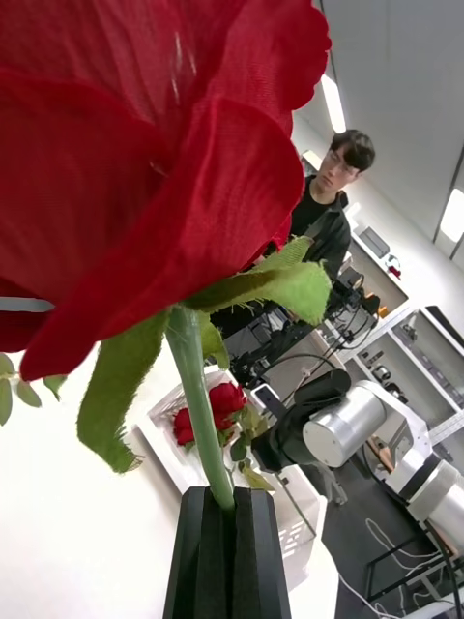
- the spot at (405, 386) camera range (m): 4.85
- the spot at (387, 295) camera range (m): 5.08
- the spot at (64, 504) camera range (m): 0.46
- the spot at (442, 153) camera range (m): 3.73
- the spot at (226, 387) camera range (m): 0.78
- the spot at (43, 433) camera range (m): 0.50
